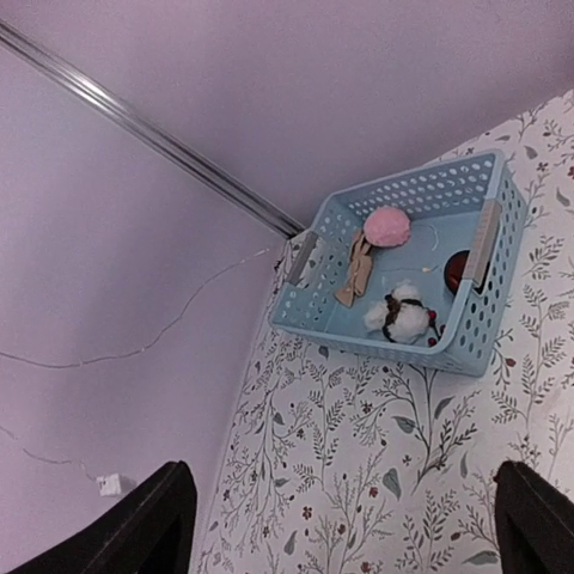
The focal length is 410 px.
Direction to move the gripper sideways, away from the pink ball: left.
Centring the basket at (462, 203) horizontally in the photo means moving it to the left.
